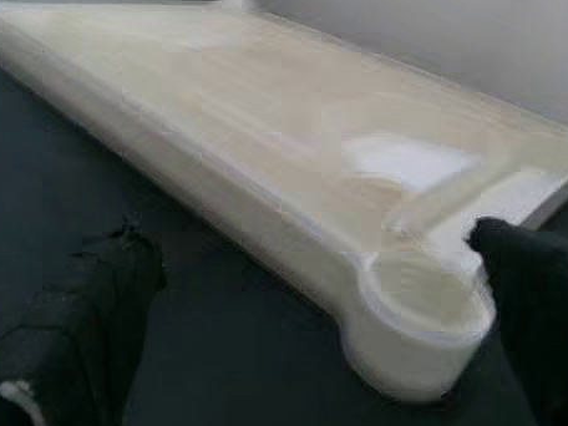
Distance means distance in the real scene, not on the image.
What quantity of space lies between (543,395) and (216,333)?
0.147m

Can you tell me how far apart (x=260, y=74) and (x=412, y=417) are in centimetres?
33.0

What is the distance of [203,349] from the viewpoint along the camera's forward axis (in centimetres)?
20.1

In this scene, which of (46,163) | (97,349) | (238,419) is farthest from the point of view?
(46,163)

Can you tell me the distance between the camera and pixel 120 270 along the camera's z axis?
8.2 centimetres

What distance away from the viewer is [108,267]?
8.1 cm

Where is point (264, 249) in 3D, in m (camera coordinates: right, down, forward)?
(-0.010, 0.019, 0.258)

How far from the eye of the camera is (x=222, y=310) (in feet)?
0.725

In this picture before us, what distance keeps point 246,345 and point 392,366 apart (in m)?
0.059

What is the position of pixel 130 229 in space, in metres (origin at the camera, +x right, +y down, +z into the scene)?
(-0.030, 0.003, 0.099)

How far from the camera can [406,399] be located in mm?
199

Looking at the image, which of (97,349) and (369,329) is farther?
(369,329)

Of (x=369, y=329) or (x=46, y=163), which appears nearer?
(x=369, y=329)

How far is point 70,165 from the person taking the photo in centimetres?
29.8

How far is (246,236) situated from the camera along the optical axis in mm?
265

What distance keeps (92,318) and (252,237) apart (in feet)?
0.630

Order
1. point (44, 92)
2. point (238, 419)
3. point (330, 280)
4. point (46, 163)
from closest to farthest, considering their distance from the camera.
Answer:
point (238, 419)
point (330, 280)
point (46, 163)
point (44, 92)

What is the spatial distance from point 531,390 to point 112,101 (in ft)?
1.018

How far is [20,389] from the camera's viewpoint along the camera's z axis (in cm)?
5.7

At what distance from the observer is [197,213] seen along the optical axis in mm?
284

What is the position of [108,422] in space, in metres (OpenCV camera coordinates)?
(-0.026, 0.032, 0.077)

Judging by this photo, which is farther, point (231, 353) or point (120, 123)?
point (120, 123)
